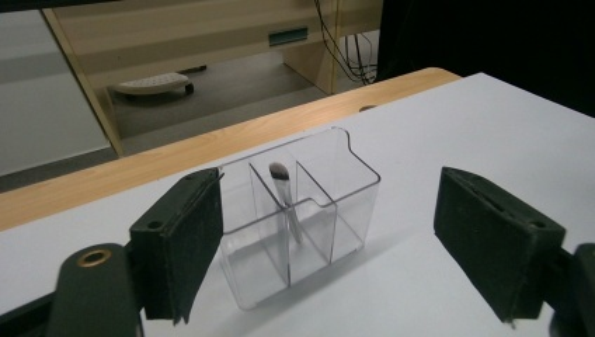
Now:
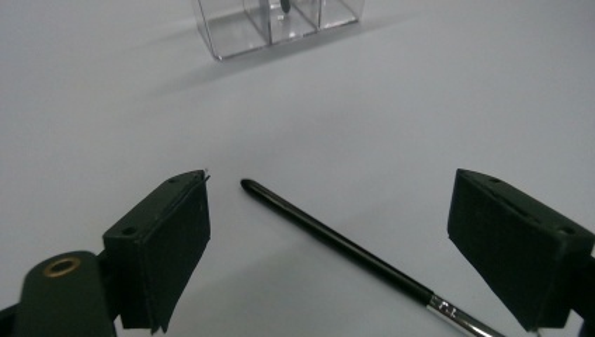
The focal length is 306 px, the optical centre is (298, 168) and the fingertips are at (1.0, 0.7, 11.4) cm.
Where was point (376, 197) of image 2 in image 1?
out of view
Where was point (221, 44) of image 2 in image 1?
[244, 288]
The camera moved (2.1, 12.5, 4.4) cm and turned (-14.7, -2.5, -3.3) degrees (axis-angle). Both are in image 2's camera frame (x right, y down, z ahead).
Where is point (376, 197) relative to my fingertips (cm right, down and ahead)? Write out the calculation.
Match in image 1: out of view, so can't triangulate
Estimated depth ~ 15.8 cm
Right of the camera = (x - centre x) * depth / focal length = (376 - 298) * 15.8 / 306 = 4.0 cm
Down from the camera = (y - centre y) * depth / focal length = (197 - 168) * 15.8 / 306 = 1.5 cm
From the fingertips = (right, down, depth) - fingertips = (4.0, 1.5, 15.8) - (1.0, 0.7, 11.4) = (3.0, 0.8, 4.4) cm
Between the fingers? no
